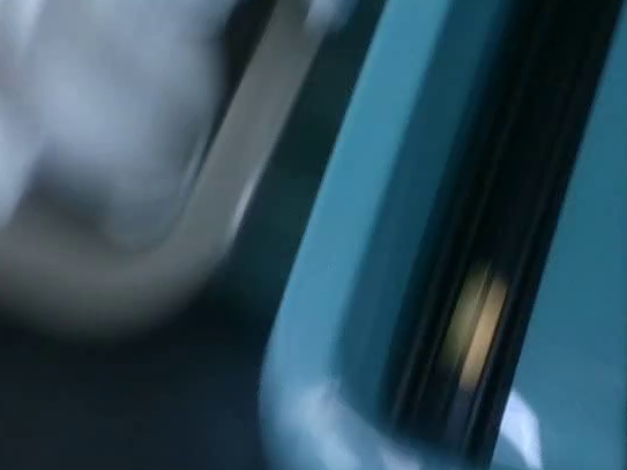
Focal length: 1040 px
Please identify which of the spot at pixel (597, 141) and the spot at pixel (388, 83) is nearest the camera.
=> spot at pixel (388, 83)
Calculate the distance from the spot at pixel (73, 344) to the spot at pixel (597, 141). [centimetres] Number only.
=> 17.5
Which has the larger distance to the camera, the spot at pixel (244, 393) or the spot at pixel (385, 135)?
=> spot at pixel (244, 393)
